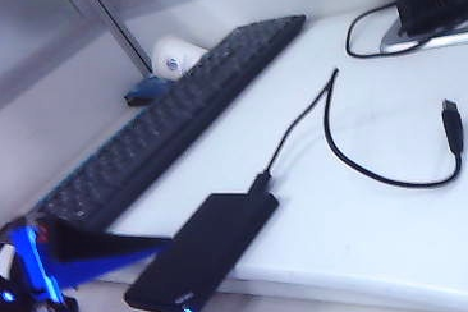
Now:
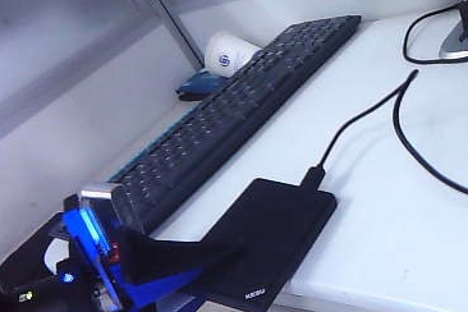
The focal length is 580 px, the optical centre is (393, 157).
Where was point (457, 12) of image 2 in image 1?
[394, 8]
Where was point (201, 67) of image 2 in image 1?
[149, 72]
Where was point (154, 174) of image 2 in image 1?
[102, 176]
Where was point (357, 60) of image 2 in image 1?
[302, 58]
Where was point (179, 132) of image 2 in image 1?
[127, 135]
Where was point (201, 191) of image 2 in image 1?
[151, 190]
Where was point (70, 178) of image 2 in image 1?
[19, 187]
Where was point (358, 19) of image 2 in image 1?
[303, 19]
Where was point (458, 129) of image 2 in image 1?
[396, 117]
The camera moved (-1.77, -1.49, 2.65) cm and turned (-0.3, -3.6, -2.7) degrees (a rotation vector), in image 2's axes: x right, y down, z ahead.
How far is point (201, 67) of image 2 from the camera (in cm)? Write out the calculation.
Match in image 1: (149, 72)
Lens distortion: small
With the camera's turn undone = (149, 72) rotated by (0.3, 3.6, 2.7) degrees = (195, 61)
Parallax in x = 195 - 201 = -6 px, too small to triangulate
Estimated depth ≈ 105.7 cm
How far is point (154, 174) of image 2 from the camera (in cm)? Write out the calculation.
Match in image 1: (102, 176)
Lens distortion: small
With the camera's turn undone = (102, 176) rotated by (0.3, 3.6, 2.7) degrees = (146, 160)
Parallax in y = 160 - 174 = -14 px
Pixels from centre = 160 - 157 = 3 px
Depth = (focal length · move down - pixels from centre · move ahead) / parallax = (580 · (-1.49) - 3 · 2.65) / (-14) = (-864.2 - 7.95) / (-14) = -872.15 / (-14) = 62.3 cm
